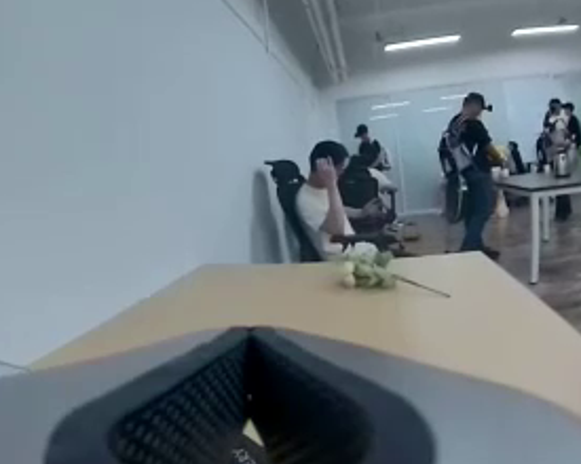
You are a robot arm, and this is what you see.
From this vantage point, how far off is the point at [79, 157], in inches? Roughly 26.3 inches
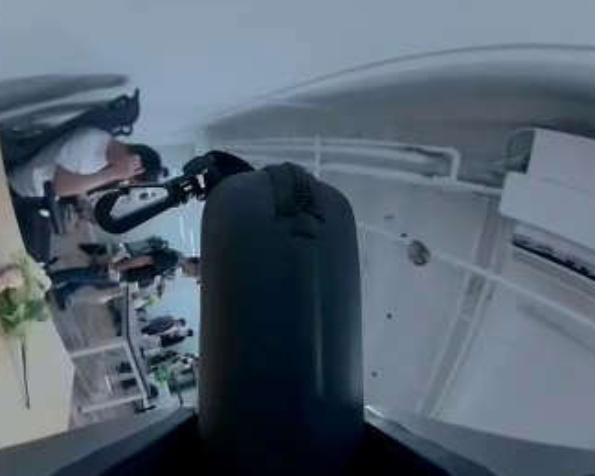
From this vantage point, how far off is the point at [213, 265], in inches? Roughly 3.5 inches
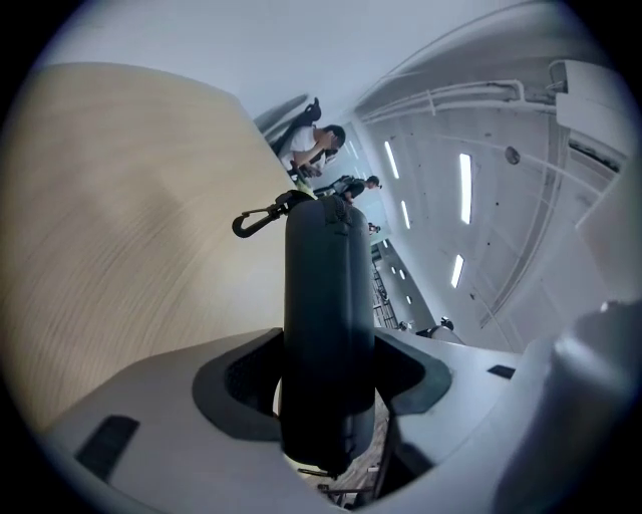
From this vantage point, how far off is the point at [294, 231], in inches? Roughly 3.7 inches
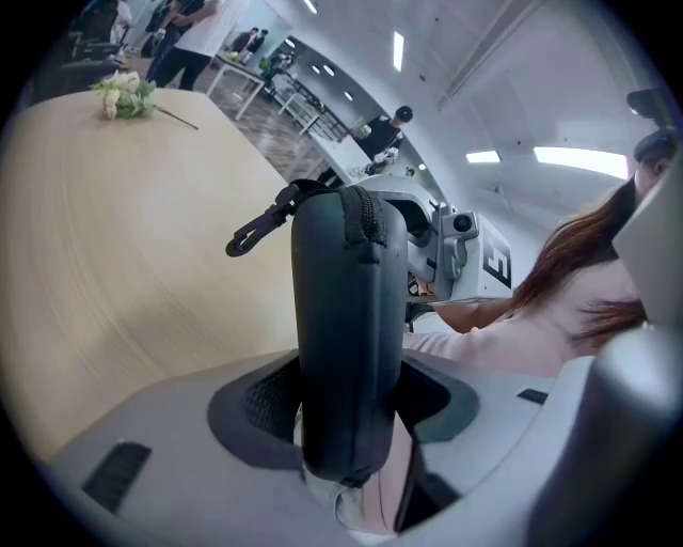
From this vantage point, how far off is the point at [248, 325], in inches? Roughly 8.8 inches
